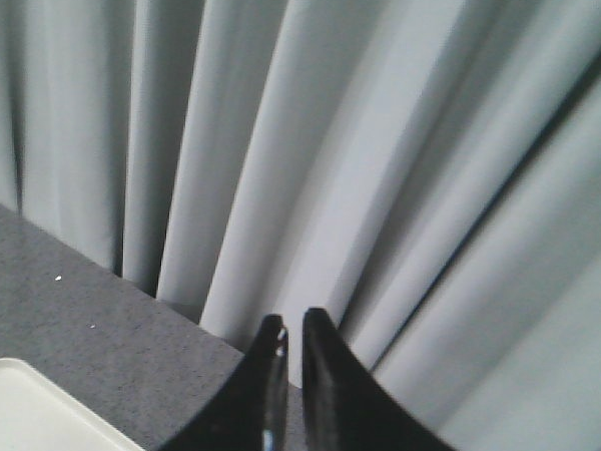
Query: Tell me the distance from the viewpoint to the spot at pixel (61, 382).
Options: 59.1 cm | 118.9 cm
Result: 59.1 cm
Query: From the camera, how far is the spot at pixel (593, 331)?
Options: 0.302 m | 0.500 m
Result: 0.500 m
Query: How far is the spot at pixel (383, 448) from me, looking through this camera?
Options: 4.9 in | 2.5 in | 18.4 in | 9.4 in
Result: 2.5 in
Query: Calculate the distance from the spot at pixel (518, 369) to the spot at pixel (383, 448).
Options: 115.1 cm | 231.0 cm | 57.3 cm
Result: 57.3 cm
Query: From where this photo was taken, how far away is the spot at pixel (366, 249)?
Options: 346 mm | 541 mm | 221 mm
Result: 541 mm
